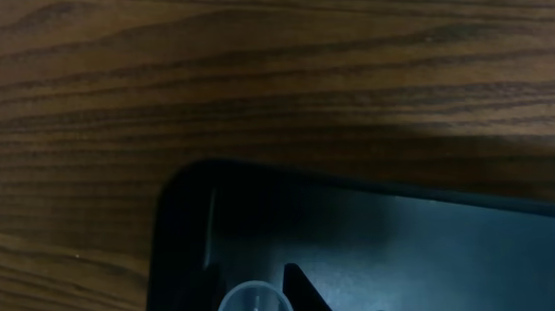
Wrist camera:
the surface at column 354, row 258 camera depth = 157 mm.
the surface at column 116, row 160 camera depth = 166 mm.
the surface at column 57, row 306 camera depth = 170 mm.
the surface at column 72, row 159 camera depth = 167 mm.
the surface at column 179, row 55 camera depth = 163 mm.
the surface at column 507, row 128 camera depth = 157 mm.
